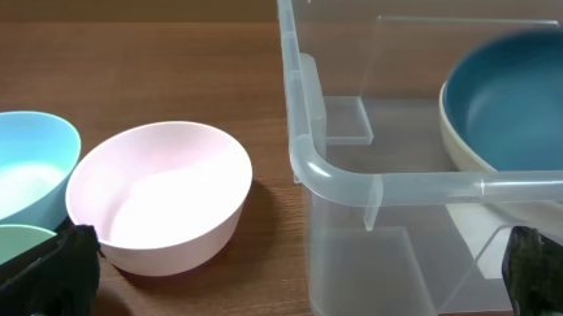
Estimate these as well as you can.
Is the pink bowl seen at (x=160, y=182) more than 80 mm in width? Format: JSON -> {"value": true}
